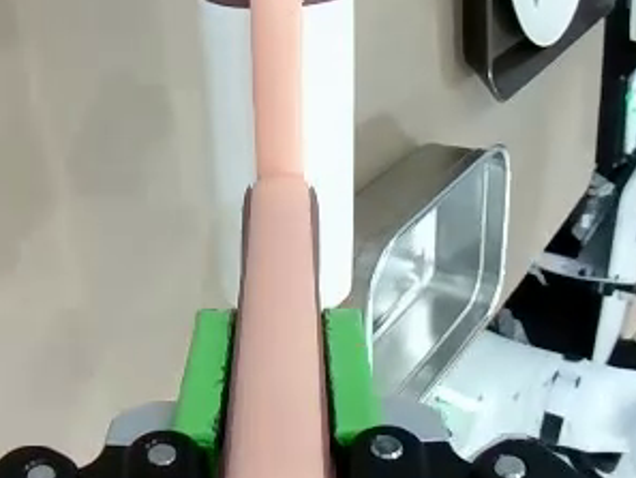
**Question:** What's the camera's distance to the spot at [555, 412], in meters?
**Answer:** 0.888 meters

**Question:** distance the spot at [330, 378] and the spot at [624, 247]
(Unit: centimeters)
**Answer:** 199.4 centimeters

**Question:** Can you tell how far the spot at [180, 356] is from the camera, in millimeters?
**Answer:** 342 millimeters

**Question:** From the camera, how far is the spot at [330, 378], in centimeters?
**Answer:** 13.9 centimeters

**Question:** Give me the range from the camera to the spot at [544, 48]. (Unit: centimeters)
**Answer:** 62.0 centimeters

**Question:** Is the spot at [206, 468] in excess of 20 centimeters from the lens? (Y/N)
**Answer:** N

